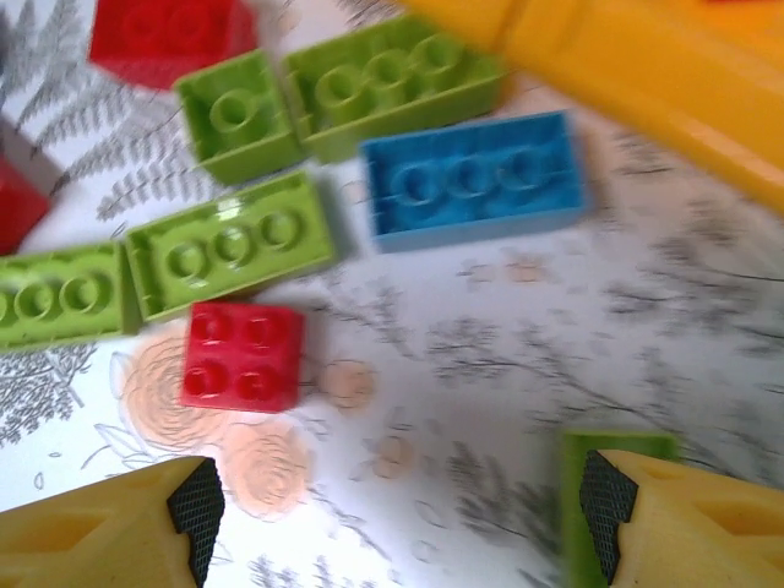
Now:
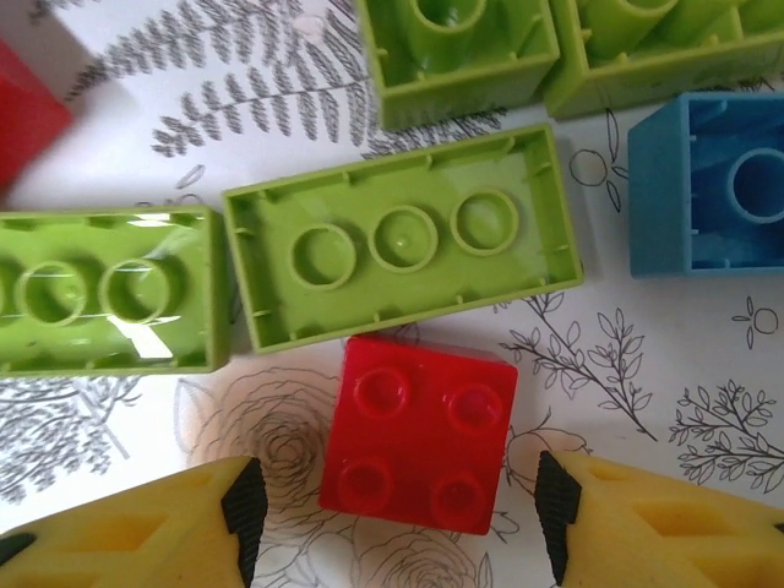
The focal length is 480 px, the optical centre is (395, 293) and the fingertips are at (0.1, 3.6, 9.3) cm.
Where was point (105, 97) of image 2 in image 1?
[70, 191]
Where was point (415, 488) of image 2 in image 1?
[232, 383]
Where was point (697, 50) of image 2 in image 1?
[366, 118]
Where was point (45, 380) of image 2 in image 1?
[33, 360]
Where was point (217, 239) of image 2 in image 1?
[123, 259]
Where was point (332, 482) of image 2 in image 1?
[186, 388]
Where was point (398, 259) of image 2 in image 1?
[230, 256]
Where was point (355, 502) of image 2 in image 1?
[197, 395]
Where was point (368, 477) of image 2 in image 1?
[204, 380]
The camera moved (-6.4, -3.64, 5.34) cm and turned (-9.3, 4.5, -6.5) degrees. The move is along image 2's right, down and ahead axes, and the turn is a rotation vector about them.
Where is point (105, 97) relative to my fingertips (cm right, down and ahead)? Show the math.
Same point in image 1: (70, 191)
Lens distortion: small
Without the rotation = (70, 191) rotated by (9.3, -4.5, 6.5) degrees = (10, 53)
Disparity in x = 10 − 105 = -95 px
Pixels from centre = 10 − 395 = -385 px
Depth = (focal length × move right − pixels from centre × move ahead) / disparity = (480 × (-6.4) − (-385) × 5.34) / (-95) = (-3072 − (-2055.9)) / (-95) = -1016.1 / (-95) = 10.7 cm
Right of the camera = (x − centre x) × depth / focal length = (105 − 395) × 10.7 / 480 = -6.5 cm
Down from the camera = (y − centre y) × depth / focal length = (97 − 293) × 10.7 / 480 = -4.4 cm
From the fingertips = (right, down, depth) − fingertips = (-6.5, -4.4, 10.7) − (0.1, 3.6, 9.3) = (-6.6, -8.0, 1.4) cm
Between the fingers? no
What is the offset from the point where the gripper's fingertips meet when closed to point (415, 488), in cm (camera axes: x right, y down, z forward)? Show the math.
Same point in image 1: (232, 383)
Lens distortion: small
Without the rotation = (232, 383) rotated by (9.3, -4.5, 6.5) degrees = (186, 284)
Disparity in x = 186 − 415 = -229 px
Pixels from centre = 186 − 395 = -209 px
Depth = (focal length × move right − pixels from centre × move ahead) / disparity = (480 × (-6.4) − (-209) × 5.34) / (-229) = (-3072 − (-1116.06)) / (-229) = -1955.94 / (-229) = 8.5 cm
Right of the camera = (x − centre x) × depth / focal length = (415 − 395) × 8.5 / 480 = 0.4 cm
Down from the camera = (y − centre y) × depth / focal length = (488 − 293) × 8.5 / 480 = 3.5 cm
From the fingertips = (right, down, depth) − fingertips = (0.4, 3.5, 8.5) − (0.1, 3.6, 9.3) = (0.3, -0.1, -0.8) cm
Between the fingers? yes
